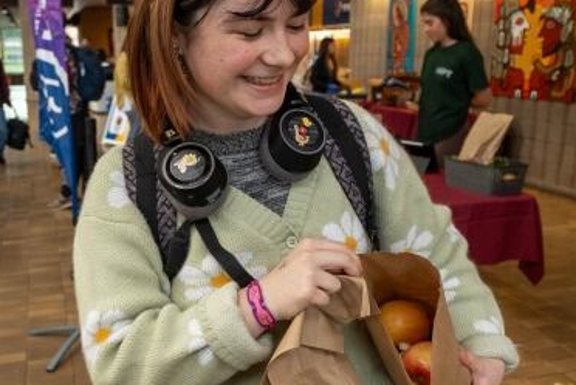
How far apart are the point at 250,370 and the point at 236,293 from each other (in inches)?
7.9

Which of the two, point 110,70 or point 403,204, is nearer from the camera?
point 403,204

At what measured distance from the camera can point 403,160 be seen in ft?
4.16

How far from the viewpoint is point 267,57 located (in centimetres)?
100

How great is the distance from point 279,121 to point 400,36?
1057cm

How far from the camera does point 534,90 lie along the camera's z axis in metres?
8.40

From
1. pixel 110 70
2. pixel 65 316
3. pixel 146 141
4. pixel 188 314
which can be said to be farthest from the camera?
pixel 110 70

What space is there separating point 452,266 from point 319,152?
1.15 ft

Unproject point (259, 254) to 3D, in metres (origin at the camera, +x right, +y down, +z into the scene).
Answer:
(-0.04, 0.10, 1.05)

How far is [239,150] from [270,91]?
0.41 feet

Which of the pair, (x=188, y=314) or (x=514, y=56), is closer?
(x=188, y=314)

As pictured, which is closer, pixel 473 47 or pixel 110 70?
pixel 473 47

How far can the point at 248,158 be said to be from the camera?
1117 millimetres

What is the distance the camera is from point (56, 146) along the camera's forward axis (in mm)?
3499

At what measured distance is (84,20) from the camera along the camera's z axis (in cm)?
2305

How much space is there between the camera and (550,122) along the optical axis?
824cm

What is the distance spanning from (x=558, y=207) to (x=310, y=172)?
273 inches

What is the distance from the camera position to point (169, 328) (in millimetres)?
910

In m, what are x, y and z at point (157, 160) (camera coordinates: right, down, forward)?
(-0.20, -0.05, 1.04)

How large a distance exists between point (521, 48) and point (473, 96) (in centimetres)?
420

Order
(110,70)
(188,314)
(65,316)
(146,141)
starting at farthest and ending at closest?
(110,70) > (65,316) > (146,141) > (188,314)

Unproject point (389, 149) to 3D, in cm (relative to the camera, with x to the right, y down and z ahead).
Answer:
(18, -8, 123)

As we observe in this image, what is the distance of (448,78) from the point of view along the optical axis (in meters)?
4.78
